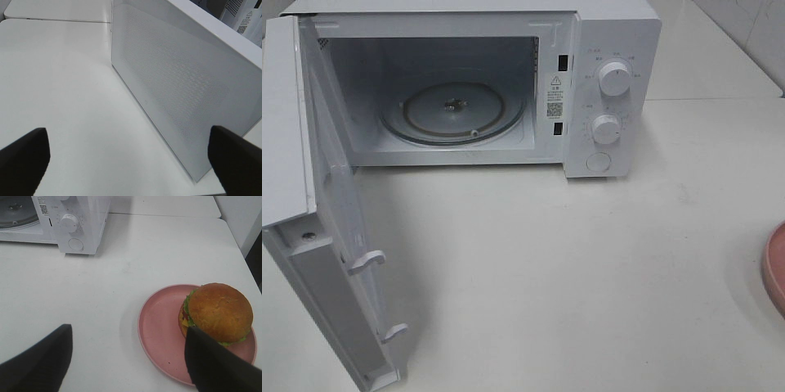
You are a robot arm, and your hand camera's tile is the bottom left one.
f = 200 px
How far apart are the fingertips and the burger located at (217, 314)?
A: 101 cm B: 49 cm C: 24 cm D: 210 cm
C: 24 cm

